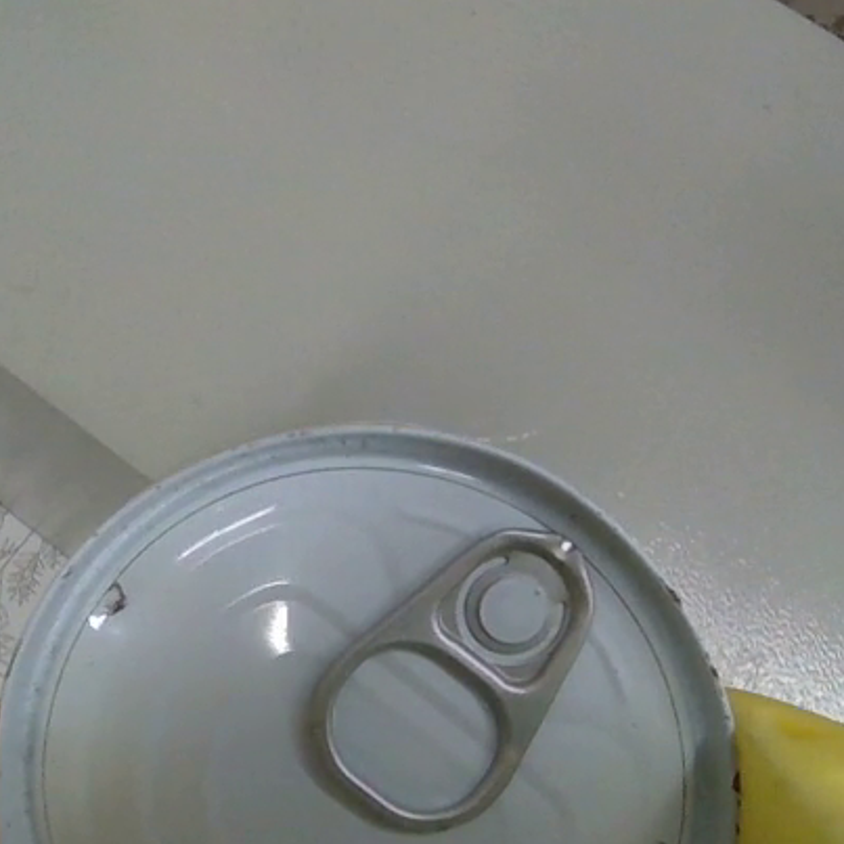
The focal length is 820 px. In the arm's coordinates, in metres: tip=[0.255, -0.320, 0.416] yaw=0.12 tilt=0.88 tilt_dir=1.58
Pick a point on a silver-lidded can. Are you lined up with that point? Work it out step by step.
Silver-lidded can: at (357, 687)
Going straight down, the gripper lands at: (368, 741)
Gap right in the picture: about -0.003 m
Gap up in the picture: about 0.003 m
Picture right, in the arm's axes = (cos(yaw), sin(yaw)) = (cos(0.12), sin(0.12)) = (0.993, 0.120)
Picture up, in the arm's axes = (-sin(yaw), cos(yaw)) = (-0.120, 0.993)
Move = gap right * picture right + gap up * picture up = -0.003 * (0.993, 0.120) + 0.003 * (-0.120, 0.993) = (-0.003, 0.003) m
Goal = tip + move = (0.255, -0.320) + (-0.003, 0.003) = (0.252, -0.317) m
Length of the move = sqrt((-0.003)^2 + 0.003^2) = 0.004 m
Lined up (within 0.02 m)? 0.004 < 0.02, so yes
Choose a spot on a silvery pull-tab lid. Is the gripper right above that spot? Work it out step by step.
Silvery pull-tab lid: at (501, 618)
Going straight down, the gripper lands at: (368, 741)
Gap right in the picture: about 0.011 m
Gap up in the picture: about 0.010 m
Picture right, in the arm's axes = (cos(yaw), sin(yaw)) = (cos(0.12), sin(0.12)) = (0.993, 0.120)
Picture up, in the arm's axes = (-sin(yaw), cos(yaw)) = (-0.120, 0.993)
Move = gap right * picture right + gap up * picture up = 0.011 * (0.993, 0.120) + 0.010 * (-0.120, 0.993) = (0.010, 0.011) m
Goal = tip + move = (0.255, -0.320) + (0.010, 0.011) = (0.265, -0.309) m
Length of the move = sqrt(0.010^2 + 0.011^2) = 0.015 m
Lined up (within 0.02 m)? 0.015 < 0.02, so yes
